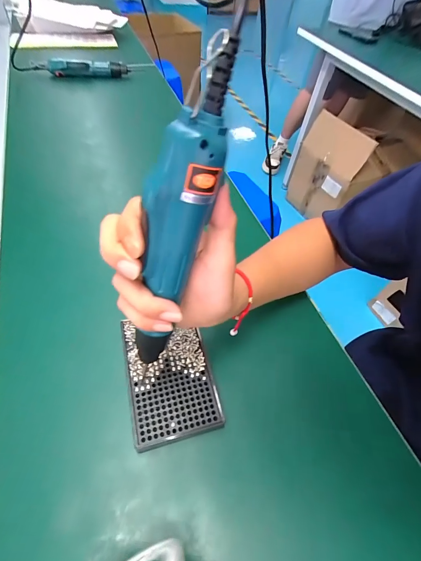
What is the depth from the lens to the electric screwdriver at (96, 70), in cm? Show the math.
Edges: (40, 65), (152, 66)
Actual size across the view ≈ 32.1 cm
Size in the image = √((152 − 40)² + (66 − 65)²) = 112 px
Focal length ≈ 290 px
Distance = focal length × actual size ÷ size in the image = 290 × 32.1 ÷ 112 = 83.1 cm
